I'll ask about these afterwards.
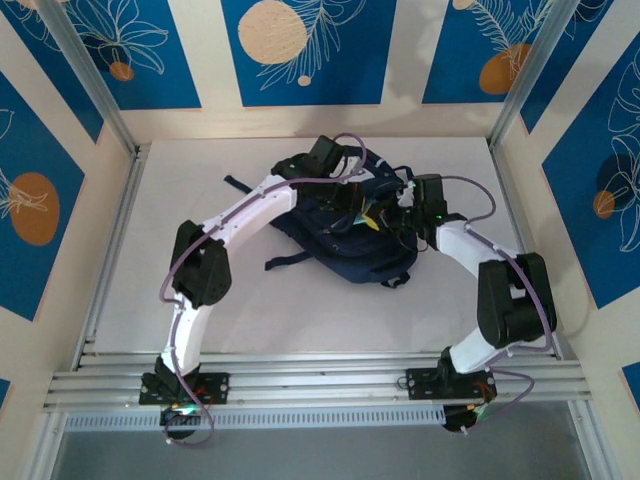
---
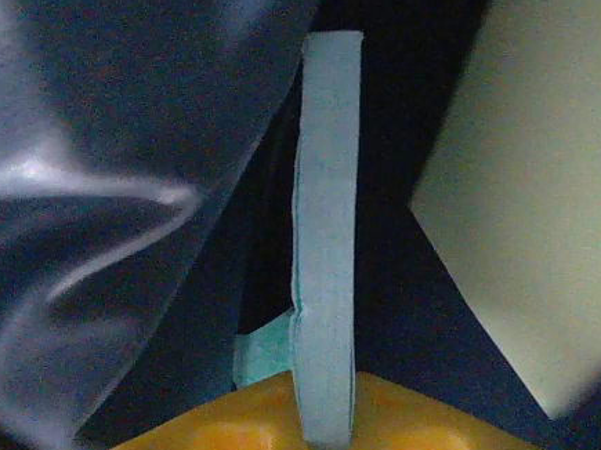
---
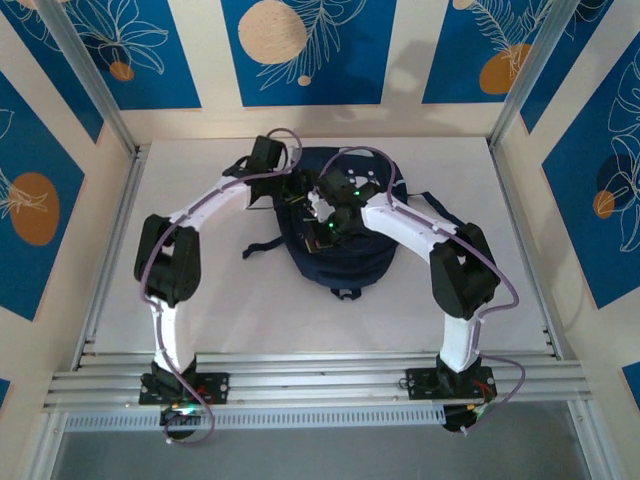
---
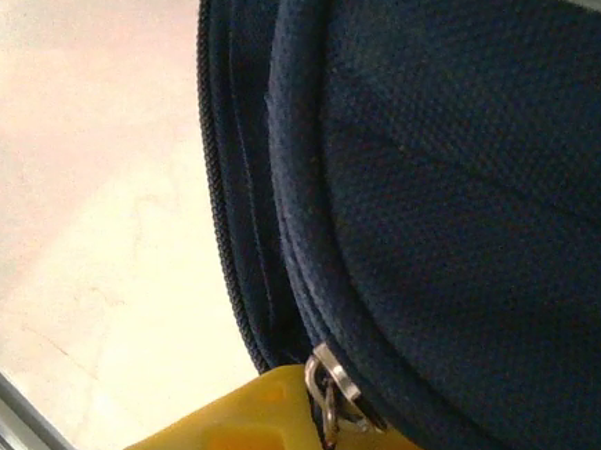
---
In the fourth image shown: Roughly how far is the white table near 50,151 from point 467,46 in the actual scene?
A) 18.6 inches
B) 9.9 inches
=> B) 9.9 inches
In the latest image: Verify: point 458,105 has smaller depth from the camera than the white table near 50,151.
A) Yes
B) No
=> A) Yes
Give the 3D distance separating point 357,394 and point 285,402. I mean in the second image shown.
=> 0.4 inches
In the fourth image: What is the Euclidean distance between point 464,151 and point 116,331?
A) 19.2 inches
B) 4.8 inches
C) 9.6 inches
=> C) 9.6 inches
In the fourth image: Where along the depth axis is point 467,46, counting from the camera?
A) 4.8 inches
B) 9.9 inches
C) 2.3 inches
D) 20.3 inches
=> C) 2.3 inches
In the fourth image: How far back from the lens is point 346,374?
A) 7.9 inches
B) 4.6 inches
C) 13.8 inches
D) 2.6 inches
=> D) 2.6 inches
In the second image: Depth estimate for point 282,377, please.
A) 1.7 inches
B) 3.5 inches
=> B) 3.5 inches
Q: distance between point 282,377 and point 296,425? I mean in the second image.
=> 0.6 inches
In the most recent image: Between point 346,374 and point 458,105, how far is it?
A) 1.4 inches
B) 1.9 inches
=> A) 1.4 inches
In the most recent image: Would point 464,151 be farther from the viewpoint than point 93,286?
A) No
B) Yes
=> A) No
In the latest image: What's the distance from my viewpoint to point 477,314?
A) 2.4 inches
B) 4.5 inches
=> A) 2.4 inches
